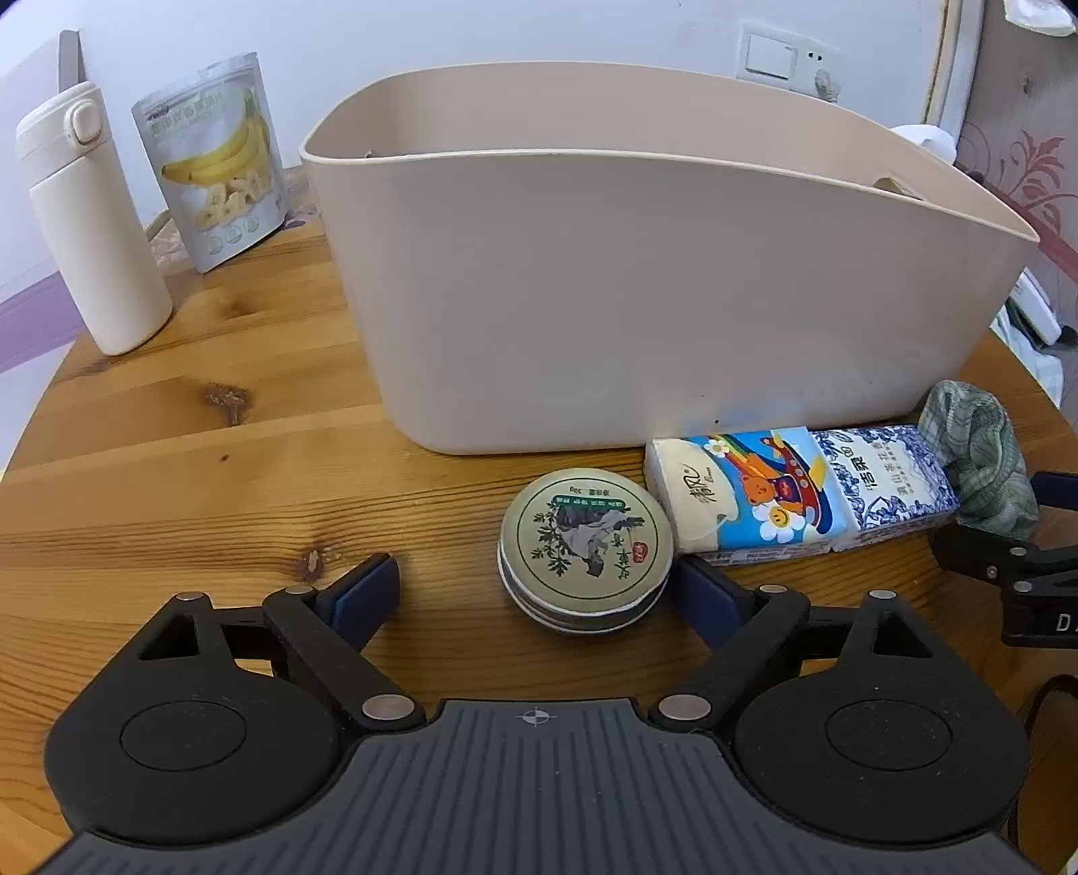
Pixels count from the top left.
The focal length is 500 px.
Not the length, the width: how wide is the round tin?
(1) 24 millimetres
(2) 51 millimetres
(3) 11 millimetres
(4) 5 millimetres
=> (2) 51 millimetres
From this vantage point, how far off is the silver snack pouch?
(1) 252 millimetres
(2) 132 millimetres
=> (1) 252 millimetres
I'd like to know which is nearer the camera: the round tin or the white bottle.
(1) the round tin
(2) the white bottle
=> (1) the round tin
